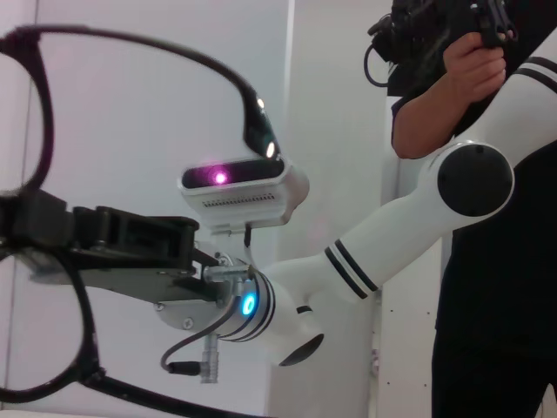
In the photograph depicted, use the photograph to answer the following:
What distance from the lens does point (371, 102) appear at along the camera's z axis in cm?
197.4

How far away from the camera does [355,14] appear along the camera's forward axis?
6.535 feet

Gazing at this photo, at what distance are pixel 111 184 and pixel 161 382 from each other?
1.018 ft

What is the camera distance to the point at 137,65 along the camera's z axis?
849 mm

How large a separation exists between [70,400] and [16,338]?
0.125 metres

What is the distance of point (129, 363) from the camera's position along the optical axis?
0.793 m

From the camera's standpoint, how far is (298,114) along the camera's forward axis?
76.50 inches

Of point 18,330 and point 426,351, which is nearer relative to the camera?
point 18,330

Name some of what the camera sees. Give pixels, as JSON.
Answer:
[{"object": "person", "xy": [498, 287]}]

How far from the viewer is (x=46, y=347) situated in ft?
2.641

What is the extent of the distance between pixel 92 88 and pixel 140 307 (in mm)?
356

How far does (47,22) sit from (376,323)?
53.79 inches

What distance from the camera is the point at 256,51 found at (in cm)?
83.7

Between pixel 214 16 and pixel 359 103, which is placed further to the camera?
pixel 359 103

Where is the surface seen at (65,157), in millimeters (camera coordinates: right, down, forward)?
(-325, -85, 839)

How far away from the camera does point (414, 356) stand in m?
1.818

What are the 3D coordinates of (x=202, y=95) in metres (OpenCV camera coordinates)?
(-0.111, -0.183, 0.835)
